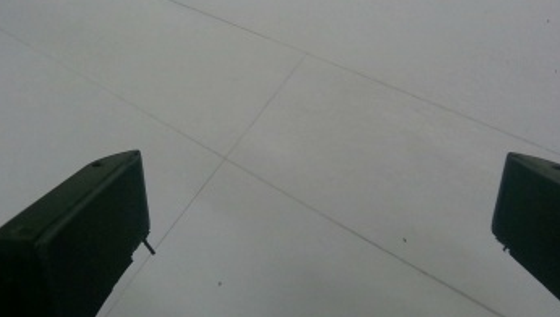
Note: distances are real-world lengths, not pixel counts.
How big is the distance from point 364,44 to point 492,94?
85mm

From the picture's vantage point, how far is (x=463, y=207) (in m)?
0.180

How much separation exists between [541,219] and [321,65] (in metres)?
0.176

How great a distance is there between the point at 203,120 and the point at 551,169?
7.34 inches

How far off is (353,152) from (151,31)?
0.602ft

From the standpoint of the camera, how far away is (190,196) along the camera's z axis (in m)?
0.204

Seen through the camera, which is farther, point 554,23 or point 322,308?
point 554,23

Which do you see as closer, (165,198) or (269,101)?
(165,198)

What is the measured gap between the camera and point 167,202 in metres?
0.203

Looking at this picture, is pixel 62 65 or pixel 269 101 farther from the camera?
pixel 62 65

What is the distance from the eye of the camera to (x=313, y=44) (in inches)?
9.52

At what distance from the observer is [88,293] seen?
67mm

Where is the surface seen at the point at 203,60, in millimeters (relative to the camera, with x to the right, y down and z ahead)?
(-55, -70, 249)

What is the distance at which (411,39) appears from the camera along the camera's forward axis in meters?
0.233

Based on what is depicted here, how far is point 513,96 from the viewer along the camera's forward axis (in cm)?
20.4

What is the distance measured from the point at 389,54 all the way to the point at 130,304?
212 millimetres

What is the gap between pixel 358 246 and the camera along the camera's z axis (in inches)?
7.04

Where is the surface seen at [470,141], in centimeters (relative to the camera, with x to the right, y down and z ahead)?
(10.7, -1.0, 19.5)

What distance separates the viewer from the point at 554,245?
0.246ft

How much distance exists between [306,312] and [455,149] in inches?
4.67

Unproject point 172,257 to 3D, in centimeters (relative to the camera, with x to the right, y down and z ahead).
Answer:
(-5.7, 5.3, 18.9)

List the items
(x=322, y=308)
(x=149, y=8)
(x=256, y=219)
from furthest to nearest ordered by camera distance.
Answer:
(x=149, y=8) > (x=256, y=219) > (x=322, y=308)

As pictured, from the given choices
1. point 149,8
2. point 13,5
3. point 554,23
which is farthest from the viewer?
point 13,5
